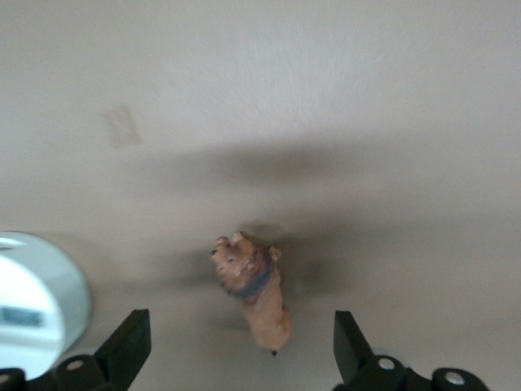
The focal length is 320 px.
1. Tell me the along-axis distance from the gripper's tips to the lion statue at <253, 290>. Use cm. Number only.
2.5
